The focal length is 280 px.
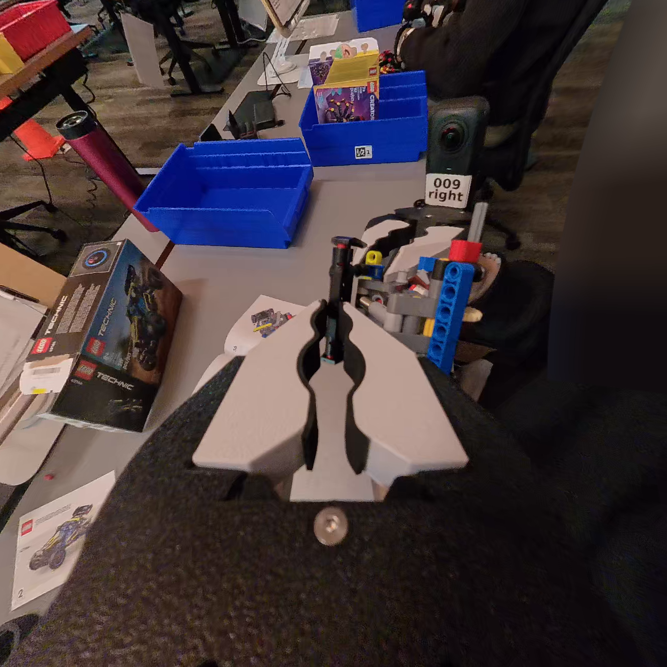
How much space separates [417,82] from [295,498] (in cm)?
93.8

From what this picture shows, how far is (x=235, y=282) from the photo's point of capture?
21.22 inches

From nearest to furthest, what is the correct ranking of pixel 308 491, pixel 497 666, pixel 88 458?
pixel 497 666
pixel 308 491
pixel 88 458

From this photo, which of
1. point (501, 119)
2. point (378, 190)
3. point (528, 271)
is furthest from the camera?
point (501, 119)

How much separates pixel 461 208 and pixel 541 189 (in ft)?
5.855

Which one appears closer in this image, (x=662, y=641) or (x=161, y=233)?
(x=662, y=641)

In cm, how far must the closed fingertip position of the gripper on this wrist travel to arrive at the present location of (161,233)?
66.1

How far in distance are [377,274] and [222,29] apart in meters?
5.340

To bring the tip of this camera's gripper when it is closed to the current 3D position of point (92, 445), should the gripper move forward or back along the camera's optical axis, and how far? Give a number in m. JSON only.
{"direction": "forward", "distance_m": 0.269}

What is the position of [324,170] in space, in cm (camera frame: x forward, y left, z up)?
(71.2, 2.2, 41.5)

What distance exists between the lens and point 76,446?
425mm

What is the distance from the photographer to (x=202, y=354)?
18.57 inches

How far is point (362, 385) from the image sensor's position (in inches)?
3.35

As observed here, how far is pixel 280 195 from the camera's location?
642mm

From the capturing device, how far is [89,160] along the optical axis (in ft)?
1.654

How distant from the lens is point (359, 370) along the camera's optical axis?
98 mm

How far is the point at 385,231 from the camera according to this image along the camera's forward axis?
0.215m

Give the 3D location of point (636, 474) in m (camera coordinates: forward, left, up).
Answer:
(0.218, -0.236, -0.110)

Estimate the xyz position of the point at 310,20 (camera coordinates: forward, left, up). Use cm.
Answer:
(124.7, 10.5, 139.6)

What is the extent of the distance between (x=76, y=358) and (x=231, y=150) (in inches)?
20.18

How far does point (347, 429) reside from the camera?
3.20 inches

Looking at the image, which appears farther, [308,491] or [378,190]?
[378,190]

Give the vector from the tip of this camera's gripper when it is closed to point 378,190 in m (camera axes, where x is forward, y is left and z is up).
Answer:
(0.454, -0.098, 0.295)

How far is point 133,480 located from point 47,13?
2.434 metres

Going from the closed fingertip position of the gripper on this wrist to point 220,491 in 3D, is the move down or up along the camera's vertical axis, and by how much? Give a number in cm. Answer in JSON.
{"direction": "down", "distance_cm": 4.8}

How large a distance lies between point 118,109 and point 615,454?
424.9cm

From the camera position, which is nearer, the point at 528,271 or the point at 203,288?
the point at 528,271
